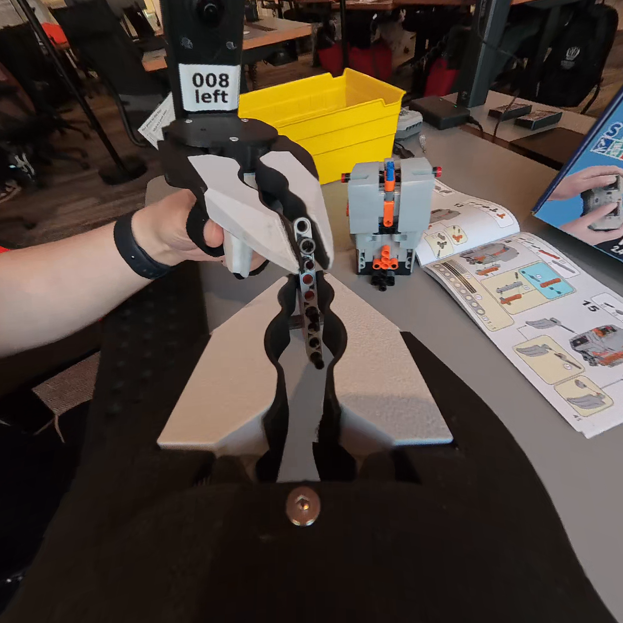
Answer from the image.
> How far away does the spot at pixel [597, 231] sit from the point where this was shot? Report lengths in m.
About 0.268 metres.
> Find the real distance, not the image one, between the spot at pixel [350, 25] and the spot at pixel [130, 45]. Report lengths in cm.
267.4 centimetres or so.
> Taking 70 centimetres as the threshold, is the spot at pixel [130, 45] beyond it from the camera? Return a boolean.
True
